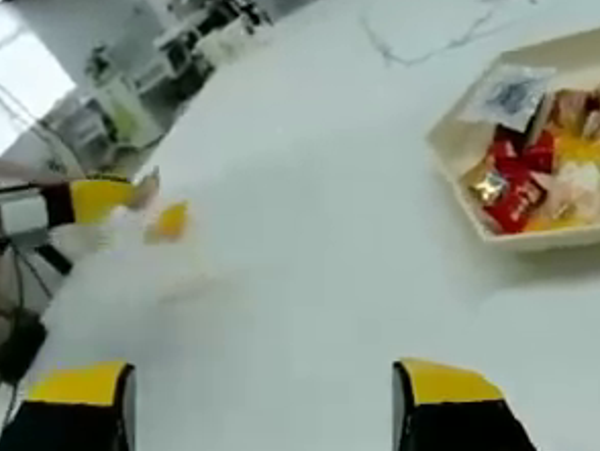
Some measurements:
Tell me which of the spot at (x=186, y=286) and the spot at (x=90, y=403) is more distant from the lens. The spot at (x=186, y=286) is more distant.
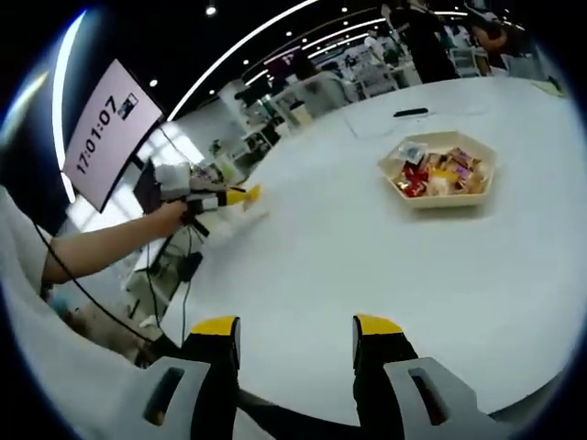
Tell me which of the spot at (x=243, y=141) and the spot at (x=359, y=170) is more distant from the lens. The spot at (x=243, y=141) is more distant.
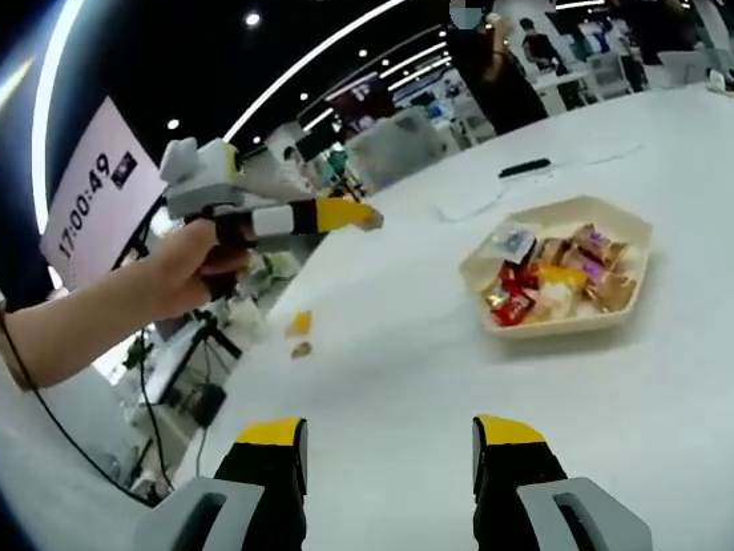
Tell me which of the spot at (x=249, y=131) and the spot at (x=240, y=119) is more distant from the lens. The spot at (x=249, y=131) is more distant.
